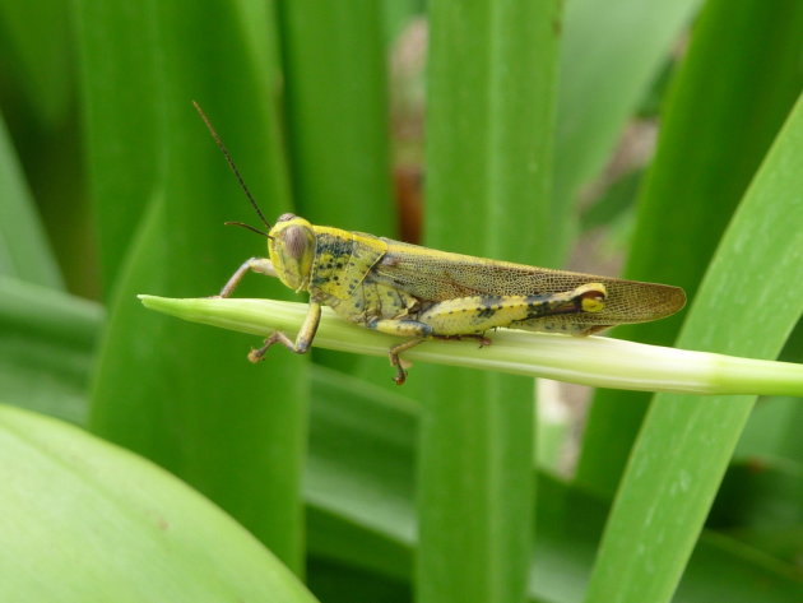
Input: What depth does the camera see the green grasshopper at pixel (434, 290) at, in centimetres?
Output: 19.6 cm.
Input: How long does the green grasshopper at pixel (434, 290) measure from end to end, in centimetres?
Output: Probably 6.2 cm.
